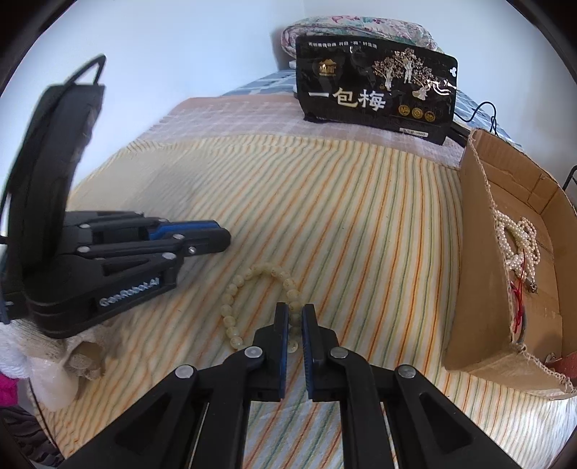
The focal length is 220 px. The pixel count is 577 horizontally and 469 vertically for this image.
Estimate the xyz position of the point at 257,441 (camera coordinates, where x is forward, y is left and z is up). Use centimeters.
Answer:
(8.7, 1.8, -10.3)

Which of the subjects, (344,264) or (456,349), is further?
(344,264)

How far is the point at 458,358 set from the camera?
85 millimetres

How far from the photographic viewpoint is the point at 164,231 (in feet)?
0.432

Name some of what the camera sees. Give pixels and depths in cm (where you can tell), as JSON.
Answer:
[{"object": "cardboard box", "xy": [480, 289], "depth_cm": 8.4}, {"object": "bead bracelet", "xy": [260, 307]}]

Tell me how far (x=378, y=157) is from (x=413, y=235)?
112 mm

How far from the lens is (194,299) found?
14.2cm

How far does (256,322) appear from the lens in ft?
0.425

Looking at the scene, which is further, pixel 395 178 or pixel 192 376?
pixel 395 178

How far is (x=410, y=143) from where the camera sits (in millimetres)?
246

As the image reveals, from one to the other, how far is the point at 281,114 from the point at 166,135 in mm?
231

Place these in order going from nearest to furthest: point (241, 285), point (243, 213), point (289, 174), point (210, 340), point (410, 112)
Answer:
point (210, 340)
point (241, 285)
point (243, 213)
point (289, 174)
point (410, 112)

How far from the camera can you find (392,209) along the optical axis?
174 mm

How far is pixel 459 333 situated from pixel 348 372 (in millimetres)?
83

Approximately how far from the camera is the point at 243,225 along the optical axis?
177 millimetres

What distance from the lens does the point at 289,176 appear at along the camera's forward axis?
0.209 m

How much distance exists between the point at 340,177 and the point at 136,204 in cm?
23.6

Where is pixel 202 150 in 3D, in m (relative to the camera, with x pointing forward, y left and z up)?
(0.268, 0.122, 0.140)
